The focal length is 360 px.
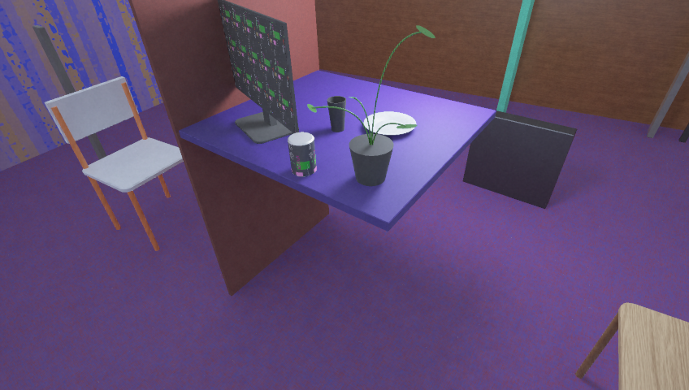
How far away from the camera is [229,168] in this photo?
157.1 centimetres

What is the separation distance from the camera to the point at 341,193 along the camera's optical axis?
0.985m

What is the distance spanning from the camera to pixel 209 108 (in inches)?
54.66

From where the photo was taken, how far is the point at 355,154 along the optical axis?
3.121ft

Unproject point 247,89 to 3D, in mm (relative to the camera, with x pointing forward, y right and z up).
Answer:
(1340, -357, 387)

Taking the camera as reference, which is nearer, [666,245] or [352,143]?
[352,143]

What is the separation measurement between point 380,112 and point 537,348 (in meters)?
1.240

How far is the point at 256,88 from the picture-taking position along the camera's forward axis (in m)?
1.256

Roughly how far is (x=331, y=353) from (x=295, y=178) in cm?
93.9

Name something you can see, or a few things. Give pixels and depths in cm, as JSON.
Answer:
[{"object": "plate", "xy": [389, 118], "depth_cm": 133.4}, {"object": "can", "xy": [302, 153], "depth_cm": 100.5}, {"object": "cup", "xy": [337, 114], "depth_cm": 122.5}, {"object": "monitor", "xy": [261, 71], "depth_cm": 115.9}]

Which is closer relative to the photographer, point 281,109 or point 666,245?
point 281,109

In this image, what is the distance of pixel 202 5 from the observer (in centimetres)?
123.1

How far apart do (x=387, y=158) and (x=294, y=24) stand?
3.148ft

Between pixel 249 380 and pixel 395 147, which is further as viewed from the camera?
pixel 249 380

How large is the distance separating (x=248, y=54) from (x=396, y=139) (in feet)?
1.849

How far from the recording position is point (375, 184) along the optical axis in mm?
1005

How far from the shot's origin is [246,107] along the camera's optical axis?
1466mm

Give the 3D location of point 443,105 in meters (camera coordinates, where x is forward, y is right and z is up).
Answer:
(1.432, 0.388, 0.353)
